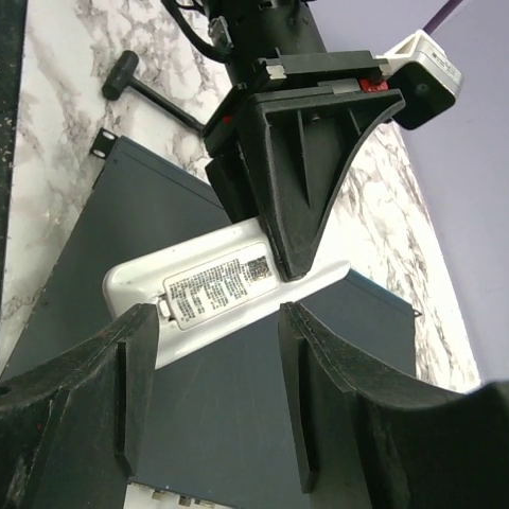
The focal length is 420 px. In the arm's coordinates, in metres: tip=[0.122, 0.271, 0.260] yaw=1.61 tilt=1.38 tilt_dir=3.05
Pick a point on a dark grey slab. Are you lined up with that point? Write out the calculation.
Dark grey slab: pixel (218, 442)
Going straight down, the gripper lands at: (171, 337)
Offset right in the picture ≈ 0.124 m
Offset up in the picture ≈ -0.032 m
Picture right, in the arm's axes = (cos(yaw), sin(yaw)) = (cos(1.61), sin(1.61)) = (-0.039, 0.999)
Picture up, in the arm's axes = (-sin(yaw), cos(yaw)) = (-0.999, -0.039)
Move = offset right × picture right + offset up × picture up = 0.124 × (-0.039, 0.999) + (-0.032) × (-0.999, -0.039) = (0.027, 0.125) m
Goal = tip + move = (0.122, 0.271) + (0.027, 0.125) = (0.149, 0.396) m
Distance to move = √(0.027² + 0.125²) = 0.128 m
Lined up (within 0.02 m)? 0.128 ≥ 0.02, so no
